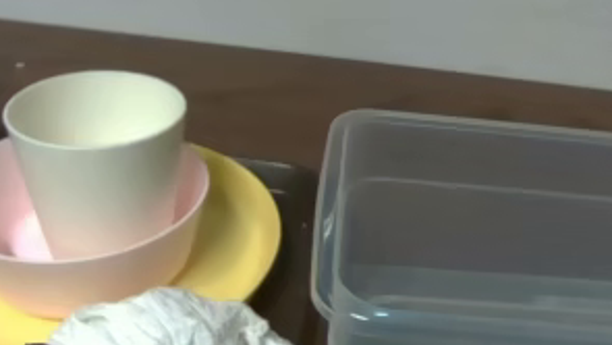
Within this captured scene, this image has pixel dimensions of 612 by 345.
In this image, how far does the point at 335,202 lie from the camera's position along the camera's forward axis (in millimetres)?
252

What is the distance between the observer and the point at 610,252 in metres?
0.336

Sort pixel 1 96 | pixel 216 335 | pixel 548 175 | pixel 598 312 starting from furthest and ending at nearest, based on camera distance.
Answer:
pixel 1 96
pixel 598 312
pixel 548 175
pixel 216 335

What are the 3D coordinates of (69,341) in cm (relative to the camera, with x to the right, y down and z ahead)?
(-8.7, 6.3, 26.3)

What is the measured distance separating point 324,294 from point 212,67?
1.325ft

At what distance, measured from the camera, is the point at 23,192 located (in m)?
0.351

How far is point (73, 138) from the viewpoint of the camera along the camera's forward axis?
0.333 meters

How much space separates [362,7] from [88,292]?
1.231 feet

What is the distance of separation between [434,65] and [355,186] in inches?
12.75

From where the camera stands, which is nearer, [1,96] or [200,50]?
[1,96]

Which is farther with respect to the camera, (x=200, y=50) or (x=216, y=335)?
(x=200, y=50)

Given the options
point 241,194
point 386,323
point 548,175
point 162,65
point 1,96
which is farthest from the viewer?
point 162,65

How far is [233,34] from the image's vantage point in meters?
0.621

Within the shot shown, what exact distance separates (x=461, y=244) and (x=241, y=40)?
34.9cm

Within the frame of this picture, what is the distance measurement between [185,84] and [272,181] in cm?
16.5

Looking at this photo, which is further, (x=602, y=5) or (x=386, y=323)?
(x=602, y=5)

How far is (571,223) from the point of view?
0.327 metres

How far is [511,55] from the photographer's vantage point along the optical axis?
590 millimetres

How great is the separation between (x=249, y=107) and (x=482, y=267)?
0.794 ft

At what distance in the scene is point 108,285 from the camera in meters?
0.306

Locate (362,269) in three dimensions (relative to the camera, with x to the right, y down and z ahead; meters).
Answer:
(0.030, 0.050, 0.352)

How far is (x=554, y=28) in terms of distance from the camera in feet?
1.874

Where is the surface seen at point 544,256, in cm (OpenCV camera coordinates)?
(12.6, 4.4, 34.3)
